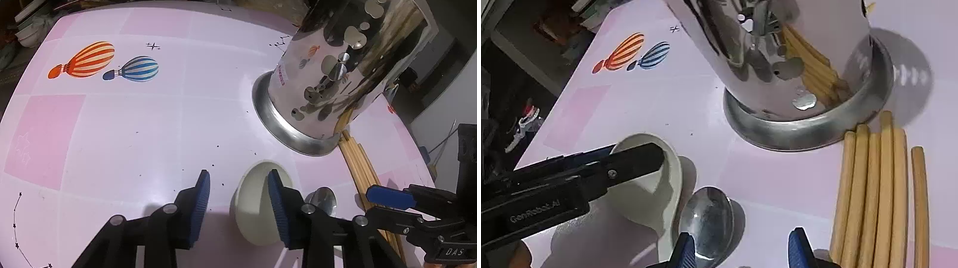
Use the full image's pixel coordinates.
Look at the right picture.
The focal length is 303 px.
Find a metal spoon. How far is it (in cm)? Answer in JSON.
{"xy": [708, 222], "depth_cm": 16.2}
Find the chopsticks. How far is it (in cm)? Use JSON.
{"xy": [880, 210], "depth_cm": 13.3}
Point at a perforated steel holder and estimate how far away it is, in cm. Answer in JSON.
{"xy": [791, 38], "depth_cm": 12.3}
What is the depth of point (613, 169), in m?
0.161
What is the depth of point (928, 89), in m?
0.155
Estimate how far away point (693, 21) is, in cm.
12.8
